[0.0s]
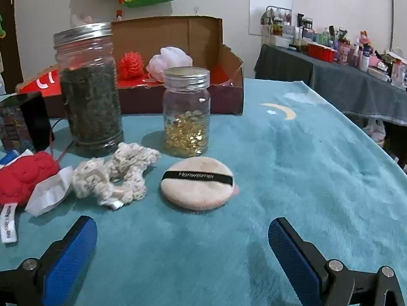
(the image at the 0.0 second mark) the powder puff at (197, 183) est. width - 56 mm
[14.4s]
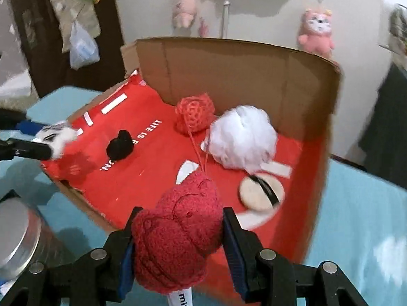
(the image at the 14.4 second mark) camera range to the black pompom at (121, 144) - 304 mm
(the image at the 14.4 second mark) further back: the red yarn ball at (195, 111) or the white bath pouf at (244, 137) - the red yarn ball
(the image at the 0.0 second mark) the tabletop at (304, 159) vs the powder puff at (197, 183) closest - the powder puff
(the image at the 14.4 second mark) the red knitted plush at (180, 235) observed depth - 89 mm
